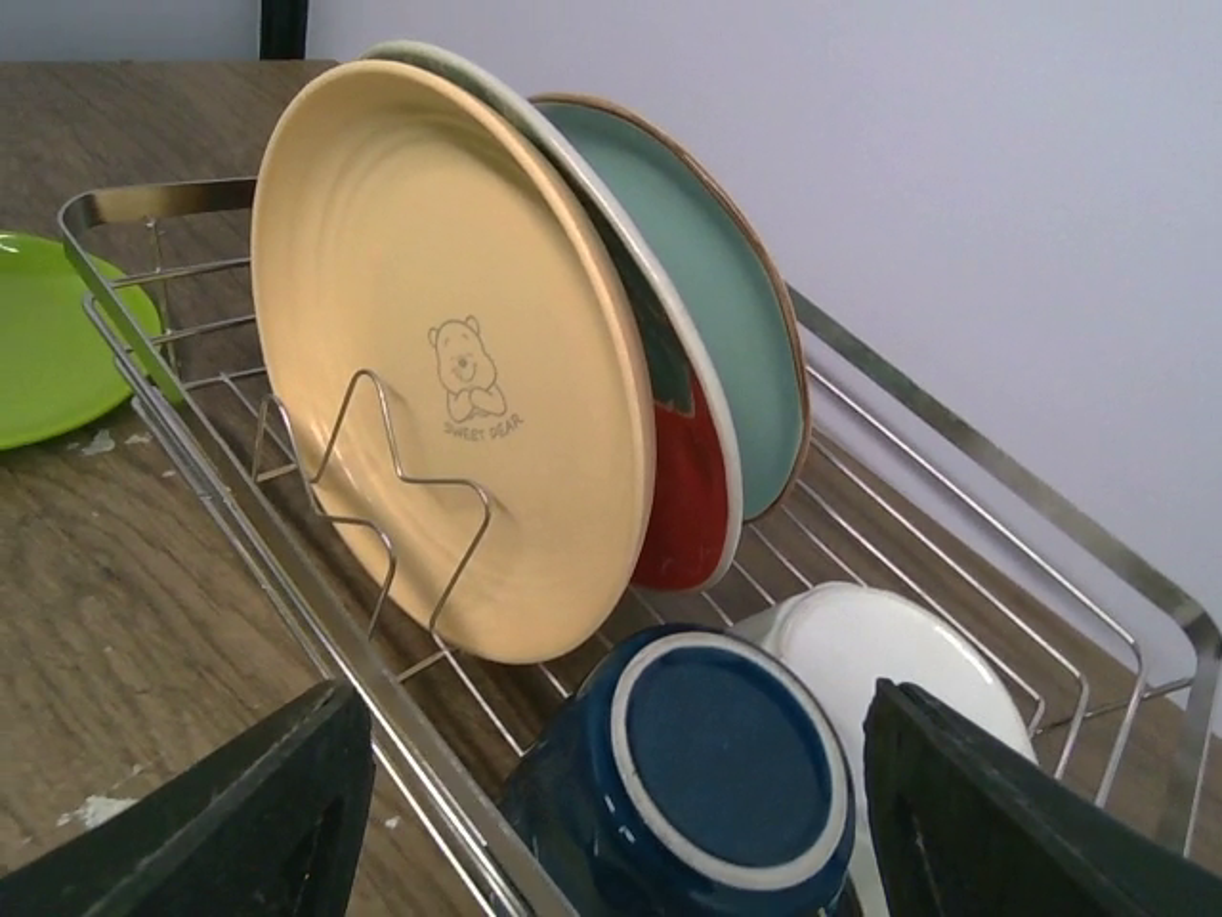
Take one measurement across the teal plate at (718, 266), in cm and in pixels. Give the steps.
Real size ≈ 14.4 cm
Edges: (614, 103), (799, 467)
Apparent size = √((799 - 614)² + (467 - 103)²) = 408 px
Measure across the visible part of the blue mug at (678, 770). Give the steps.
Real size ≈ 9.5 cm
Edges: (516, 770), (848, 770)
Apparent size = 848 - 516 = 332 px
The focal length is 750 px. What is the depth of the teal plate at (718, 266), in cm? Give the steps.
Depth = focal length · real size / apparent size = 750 · 14.4 / 408 = 26.5 cm
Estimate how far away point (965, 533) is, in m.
0.488
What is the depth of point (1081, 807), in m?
0.063
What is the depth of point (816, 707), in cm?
21.4
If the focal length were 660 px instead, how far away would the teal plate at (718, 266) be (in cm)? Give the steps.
Depth = focal length · real size / apparent size = 660 · 14.4 / 408 = 23.3 cm
